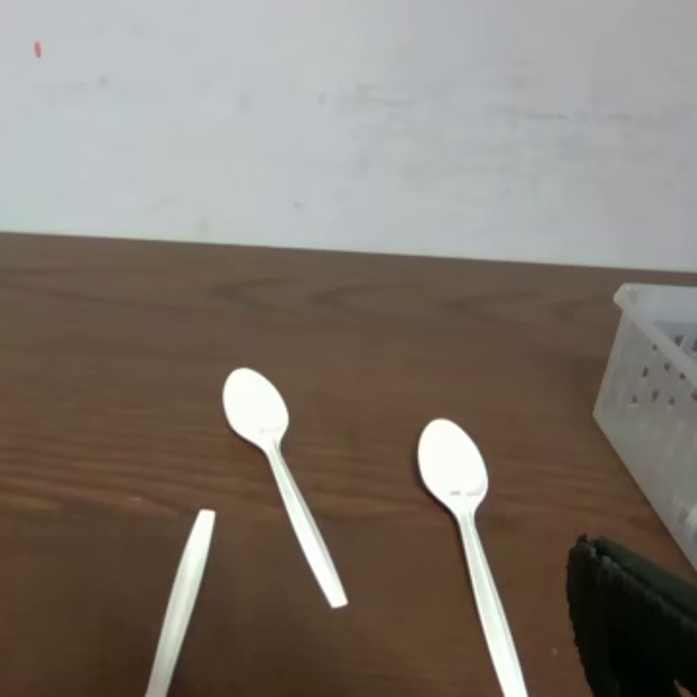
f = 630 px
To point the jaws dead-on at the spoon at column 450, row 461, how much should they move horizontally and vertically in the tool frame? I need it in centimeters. Right: 10.3 centimeters / down: 14.1 centimeters.
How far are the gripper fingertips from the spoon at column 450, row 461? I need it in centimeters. 28.1 centimeters.
